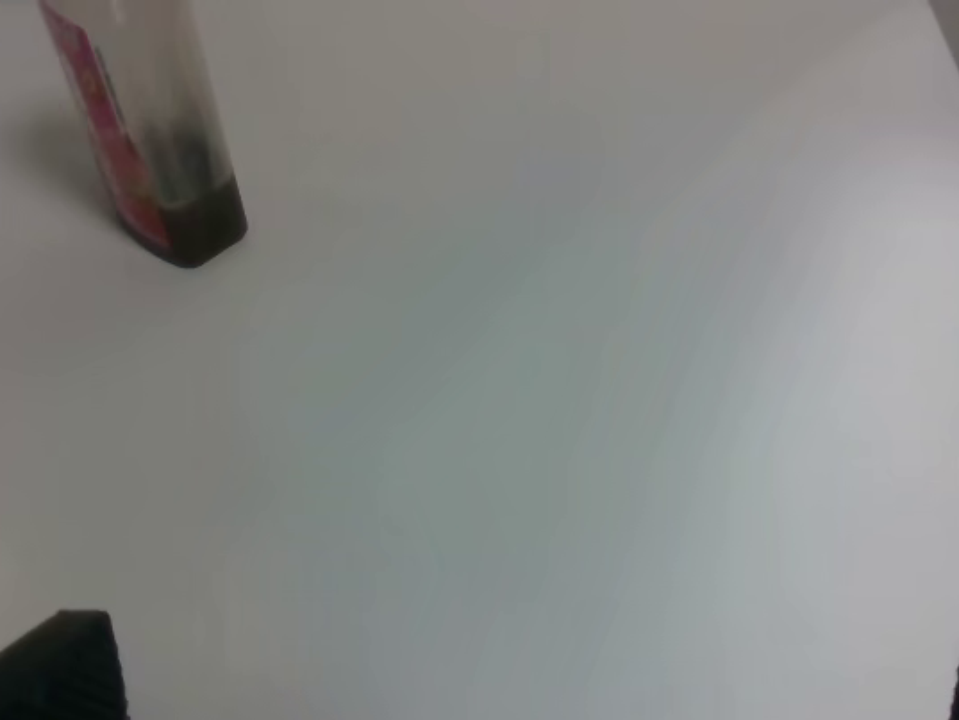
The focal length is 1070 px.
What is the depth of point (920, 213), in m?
0.495
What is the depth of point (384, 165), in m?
0.511
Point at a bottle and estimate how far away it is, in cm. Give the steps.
Pixel: (150, 125)
Edge pixels: (90, 141), (215, 108)
Span in pixels = √((215 − 90)² + (141 − 108)²) = 129 px
Actual span ≈ 5.3 cm
Depth = focal length × actual span ÷ span in pixels = 1070 × 5.3 ÷ 129 = 44.0 cm
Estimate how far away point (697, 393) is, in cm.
42.5
